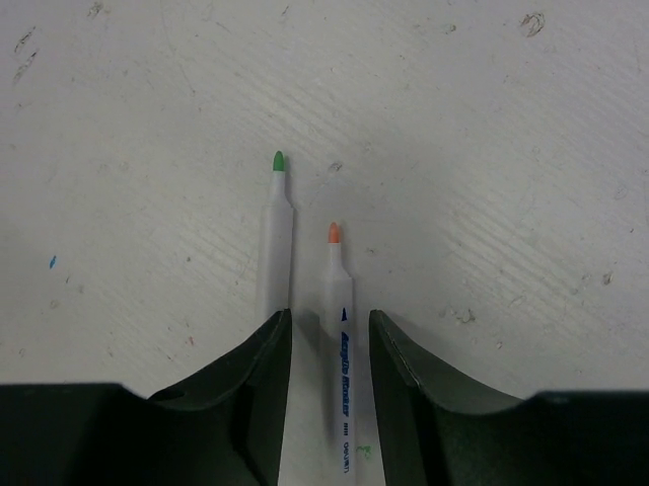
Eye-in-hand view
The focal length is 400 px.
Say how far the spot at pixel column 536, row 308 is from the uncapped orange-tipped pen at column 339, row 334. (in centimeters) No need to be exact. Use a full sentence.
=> The distance of the spot at pixel column 536, row 308 from the uncapped orange-tipped pen at column 339, row 334 is about 7 cm.
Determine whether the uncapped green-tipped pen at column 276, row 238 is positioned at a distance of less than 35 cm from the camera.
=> yes
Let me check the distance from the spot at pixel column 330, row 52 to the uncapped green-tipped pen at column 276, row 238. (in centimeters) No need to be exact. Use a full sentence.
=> The spot at pixel column 330, row 52 and the uncapped green-tipped pen at column 276, row 238 sit about 7 cm from each other.
